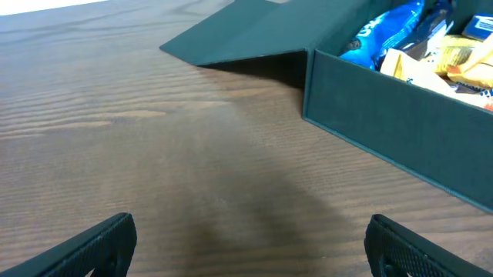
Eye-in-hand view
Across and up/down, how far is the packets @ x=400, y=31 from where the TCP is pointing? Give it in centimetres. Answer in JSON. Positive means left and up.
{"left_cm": -15.8, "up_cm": 5.9}
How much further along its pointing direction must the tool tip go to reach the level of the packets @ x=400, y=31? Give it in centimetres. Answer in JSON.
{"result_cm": 20.8}
